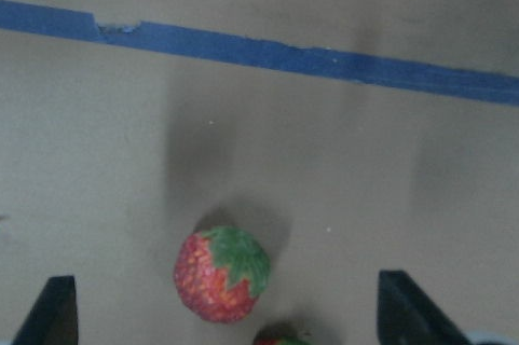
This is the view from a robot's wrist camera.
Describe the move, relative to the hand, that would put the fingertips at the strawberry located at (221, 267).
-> left 0.0 cm, up 0.3 cm, forward 0.7 cm
